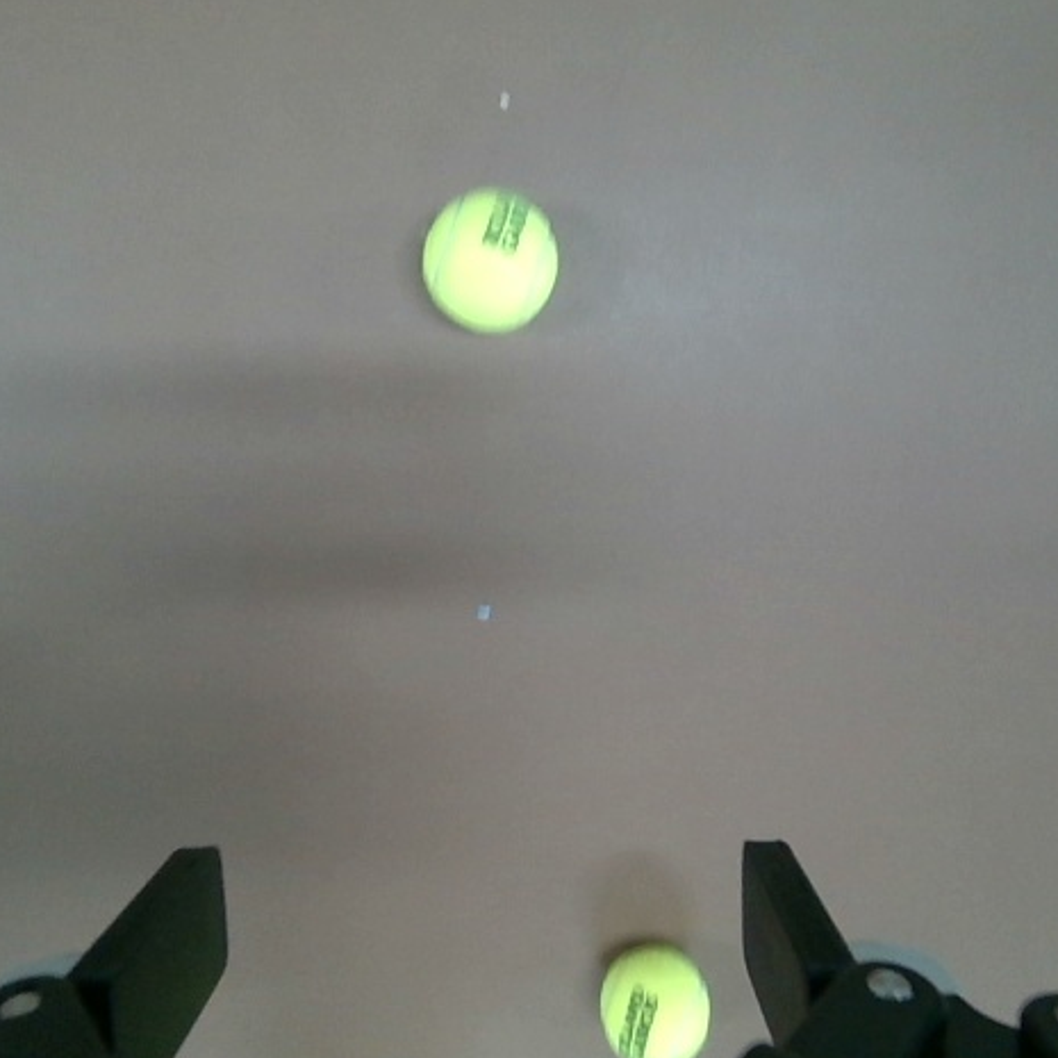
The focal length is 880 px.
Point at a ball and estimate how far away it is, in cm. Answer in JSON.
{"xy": [488, 265], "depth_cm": 42.4}
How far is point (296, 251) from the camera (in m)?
0.475
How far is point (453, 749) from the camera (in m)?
0.543
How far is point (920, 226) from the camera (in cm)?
48.2
